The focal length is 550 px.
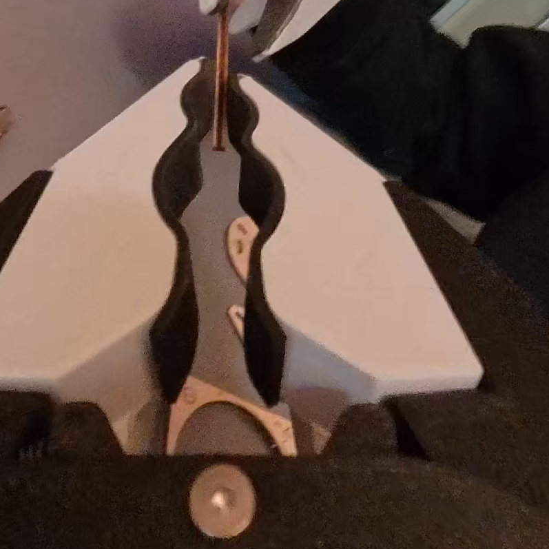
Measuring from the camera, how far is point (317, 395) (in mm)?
78

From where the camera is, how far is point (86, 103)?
25.6cm

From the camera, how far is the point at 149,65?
31.4 centimetres

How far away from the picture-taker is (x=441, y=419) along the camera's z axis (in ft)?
0.226

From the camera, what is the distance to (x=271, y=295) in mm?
78
